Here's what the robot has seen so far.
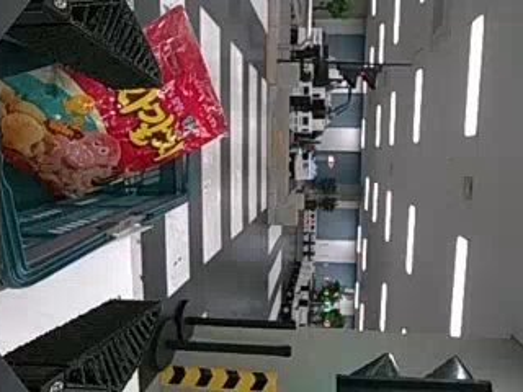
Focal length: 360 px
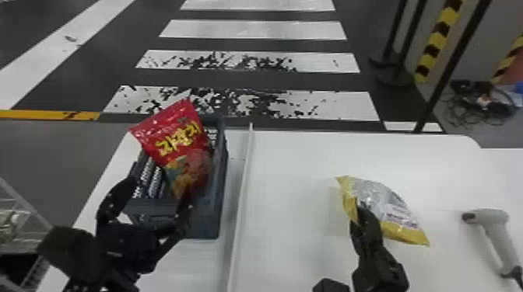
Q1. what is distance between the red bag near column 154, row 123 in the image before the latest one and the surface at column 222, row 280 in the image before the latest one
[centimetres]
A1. 369 centimetres

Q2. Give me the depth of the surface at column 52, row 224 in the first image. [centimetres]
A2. 35 centimetres

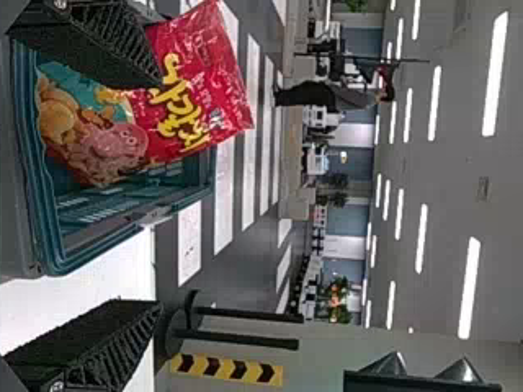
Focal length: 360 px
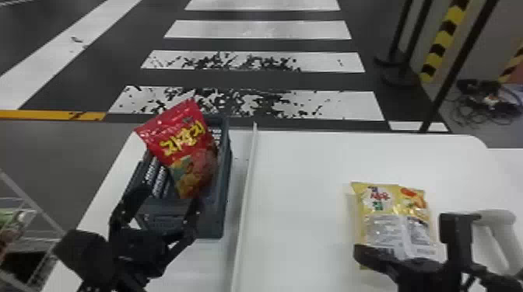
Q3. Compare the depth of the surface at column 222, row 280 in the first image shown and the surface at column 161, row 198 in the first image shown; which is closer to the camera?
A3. the surface at column 161, row 198 in the first image shown

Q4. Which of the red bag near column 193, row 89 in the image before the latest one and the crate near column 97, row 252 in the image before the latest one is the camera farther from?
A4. the red bag

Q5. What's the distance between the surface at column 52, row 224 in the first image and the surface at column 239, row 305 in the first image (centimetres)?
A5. 461 centimetres

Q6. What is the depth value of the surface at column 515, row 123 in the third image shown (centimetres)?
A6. 308 centimetres

